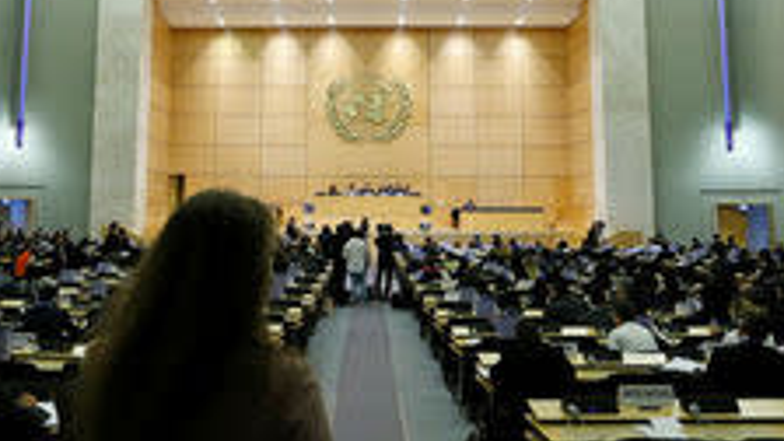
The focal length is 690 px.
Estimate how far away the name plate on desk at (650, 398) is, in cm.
361.6
